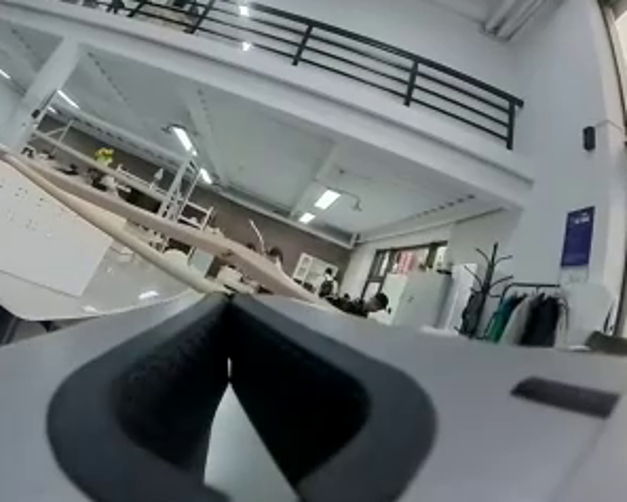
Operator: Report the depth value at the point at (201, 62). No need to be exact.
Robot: I'd say 2.7m.
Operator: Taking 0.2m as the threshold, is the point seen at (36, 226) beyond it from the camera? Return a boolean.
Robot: true
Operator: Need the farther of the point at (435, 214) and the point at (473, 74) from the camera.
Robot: I think the point at (435, 214).
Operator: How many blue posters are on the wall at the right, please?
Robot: One
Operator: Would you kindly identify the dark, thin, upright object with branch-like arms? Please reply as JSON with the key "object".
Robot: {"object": "coat stand"}
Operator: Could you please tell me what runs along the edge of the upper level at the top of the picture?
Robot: A black metal railing
